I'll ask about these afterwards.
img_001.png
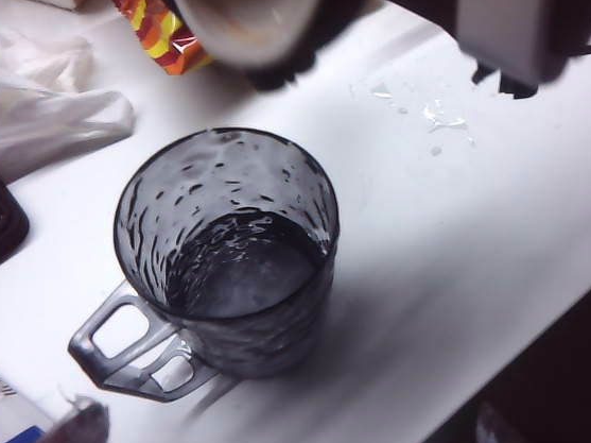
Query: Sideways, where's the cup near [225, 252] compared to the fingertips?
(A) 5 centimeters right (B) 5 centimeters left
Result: B
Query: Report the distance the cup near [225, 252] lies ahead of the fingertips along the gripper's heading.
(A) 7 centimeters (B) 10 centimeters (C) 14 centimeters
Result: C
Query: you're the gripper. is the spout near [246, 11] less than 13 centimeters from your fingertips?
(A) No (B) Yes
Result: B
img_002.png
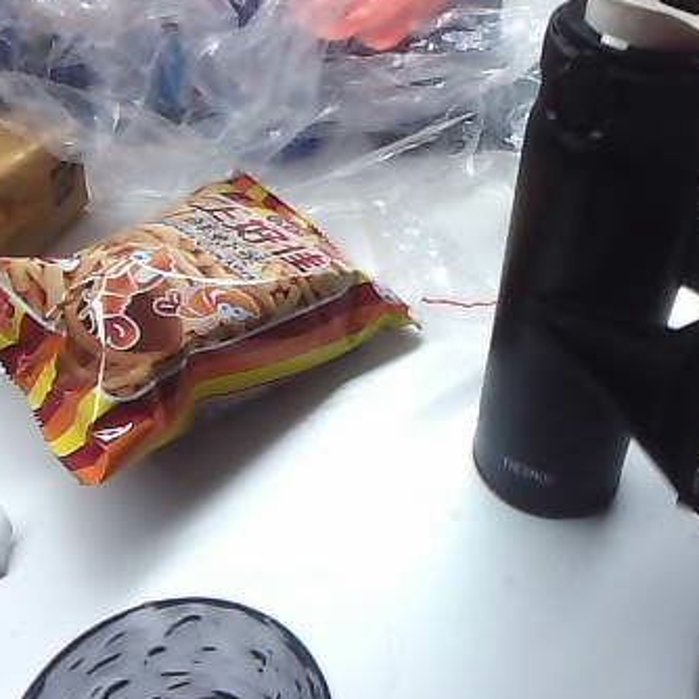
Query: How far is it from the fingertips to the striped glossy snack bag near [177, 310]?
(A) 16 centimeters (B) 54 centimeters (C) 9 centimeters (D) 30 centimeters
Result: D
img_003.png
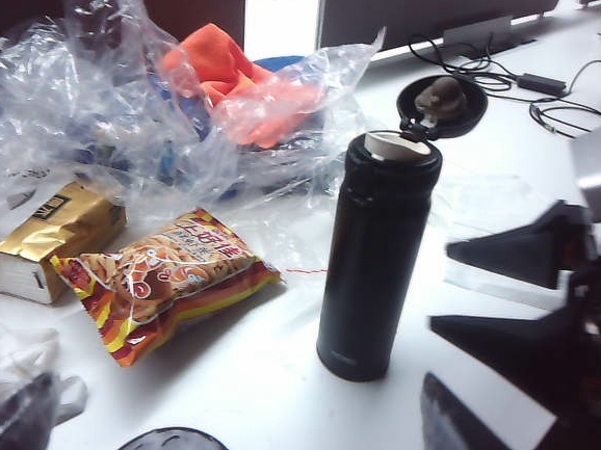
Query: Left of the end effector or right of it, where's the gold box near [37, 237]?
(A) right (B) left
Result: B
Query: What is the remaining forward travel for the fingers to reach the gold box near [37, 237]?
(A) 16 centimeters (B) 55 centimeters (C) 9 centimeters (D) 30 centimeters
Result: D
